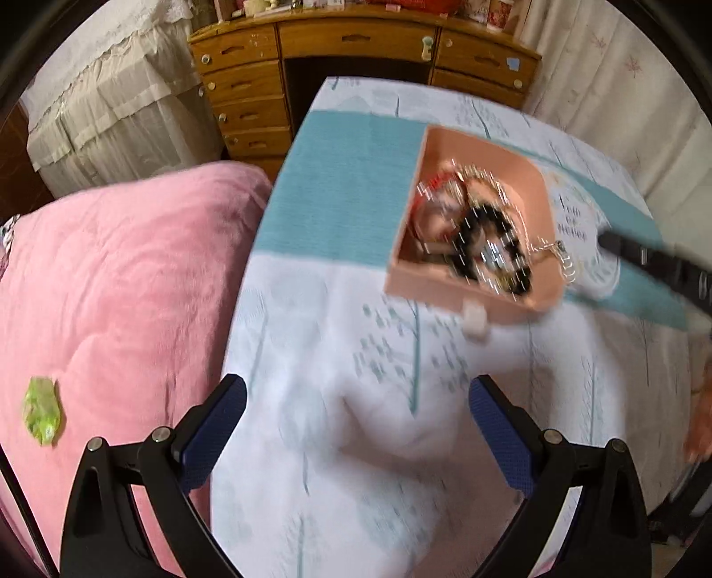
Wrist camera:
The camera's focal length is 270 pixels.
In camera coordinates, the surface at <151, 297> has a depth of 14 in.
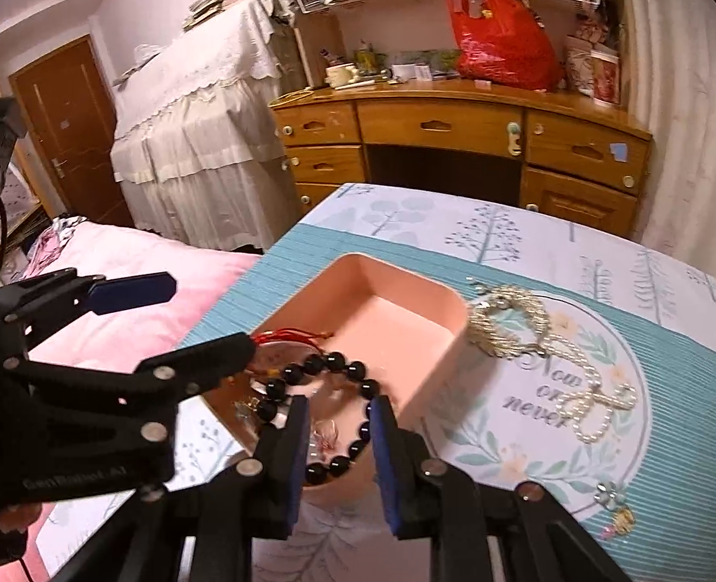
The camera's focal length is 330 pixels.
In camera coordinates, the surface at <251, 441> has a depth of 8 in.
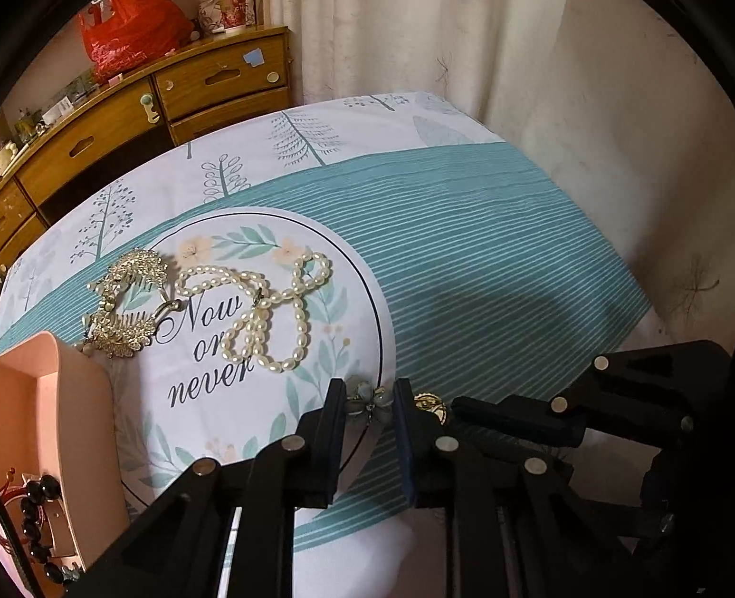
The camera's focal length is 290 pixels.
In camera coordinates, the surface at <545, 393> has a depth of 5 in.
